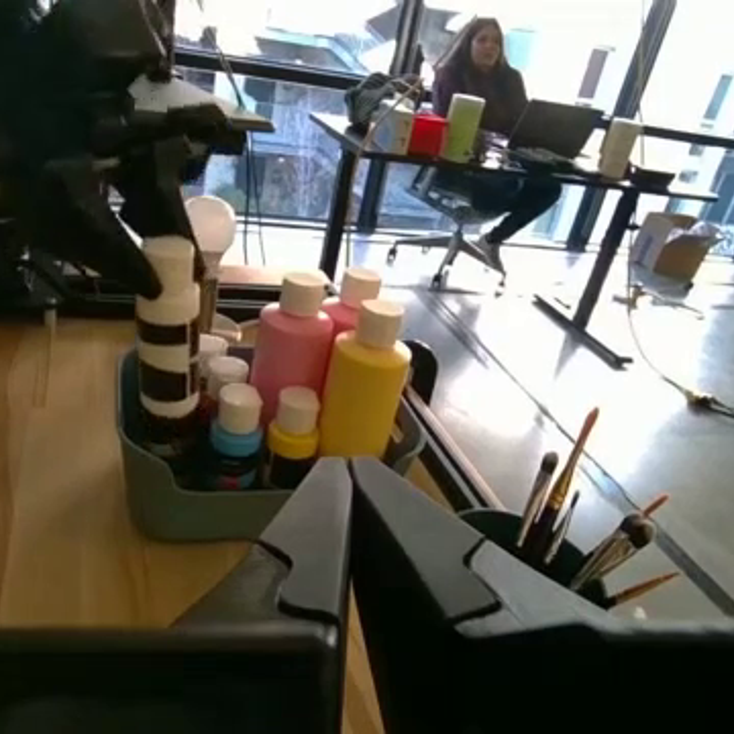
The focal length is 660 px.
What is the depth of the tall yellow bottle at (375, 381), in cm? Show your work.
True span ≈ 4.7 cm
Edges: (329, 373), (403, 387)
Span in the image = sqrt((403 - 329)^2 + (387 - 373)^2) = 75 px
Distance = focal length * true span / span in the image = 660 * 4.7 / 75 = 41.4 cm
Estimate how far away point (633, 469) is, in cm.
223.3
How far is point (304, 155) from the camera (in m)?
3.56
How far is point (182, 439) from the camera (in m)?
0.42
